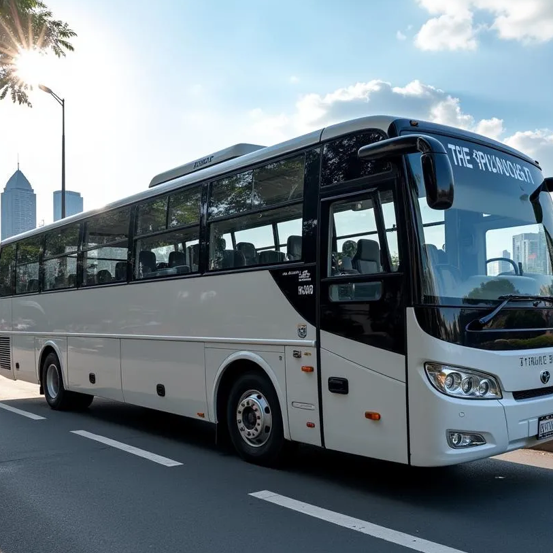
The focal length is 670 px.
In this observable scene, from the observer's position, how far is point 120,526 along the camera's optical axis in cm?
522

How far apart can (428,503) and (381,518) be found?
2.09 ft

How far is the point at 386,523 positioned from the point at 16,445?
17.4ft

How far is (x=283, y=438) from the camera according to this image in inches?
267

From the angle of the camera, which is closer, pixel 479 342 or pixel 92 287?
pixel 479 342

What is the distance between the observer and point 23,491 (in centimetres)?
631

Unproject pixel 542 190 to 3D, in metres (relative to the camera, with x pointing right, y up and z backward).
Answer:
(2.63, 0.85, -6.49)

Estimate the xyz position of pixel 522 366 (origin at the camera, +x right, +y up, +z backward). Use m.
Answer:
(2.04, -0.75, -5.52)

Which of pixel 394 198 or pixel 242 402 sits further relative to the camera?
pixel 242 402

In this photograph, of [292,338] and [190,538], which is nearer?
[190,538]

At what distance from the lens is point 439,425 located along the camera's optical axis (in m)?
5.12

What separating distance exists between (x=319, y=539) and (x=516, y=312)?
7.99 feet

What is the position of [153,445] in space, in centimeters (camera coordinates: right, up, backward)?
(-154, -211, -855)

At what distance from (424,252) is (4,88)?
1092cm

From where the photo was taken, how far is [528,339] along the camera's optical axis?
18.5ft

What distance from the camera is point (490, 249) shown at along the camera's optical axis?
566 centimetres

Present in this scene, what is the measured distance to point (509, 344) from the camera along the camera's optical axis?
5.46 m

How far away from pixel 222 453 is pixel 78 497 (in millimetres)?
2153

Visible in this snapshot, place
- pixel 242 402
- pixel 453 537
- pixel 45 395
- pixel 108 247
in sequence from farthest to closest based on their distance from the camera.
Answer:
pixel 45 395, pixel 108 247, pixel 242 402, pixel 453 537

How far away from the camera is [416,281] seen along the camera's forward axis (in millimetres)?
5282

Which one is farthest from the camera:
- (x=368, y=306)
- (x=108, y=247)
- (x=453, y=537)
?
(x=108, y=247)

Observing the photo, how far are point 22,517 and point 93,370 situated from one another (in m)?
5.13

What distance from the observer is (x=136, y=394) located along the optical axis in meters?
9.36
